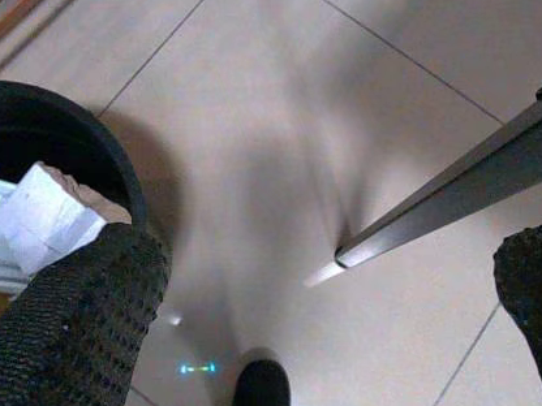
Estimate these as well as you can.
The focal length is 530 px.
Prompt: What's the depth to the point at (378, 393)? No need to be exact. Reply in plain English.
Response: The camera is 641 mm from the point at (378, 393).

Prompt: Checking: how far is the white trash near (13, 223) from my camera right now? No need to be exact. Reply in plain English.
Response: Maybe 549 mm.

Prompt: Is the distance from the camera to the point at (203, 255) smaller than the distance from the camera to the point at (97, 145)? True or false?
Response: False

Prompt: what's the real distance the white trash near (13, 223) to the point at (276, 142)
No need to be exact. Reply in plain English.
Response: Best guess: 326 mm.

